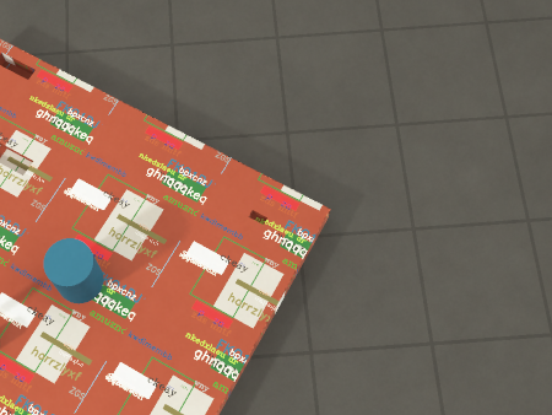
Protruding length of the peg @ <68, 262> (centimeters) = 3.0
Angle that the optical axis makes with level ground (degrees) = 70
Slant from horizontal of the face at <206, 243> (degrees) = 0
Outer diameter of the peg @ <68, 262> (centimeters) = 2.1
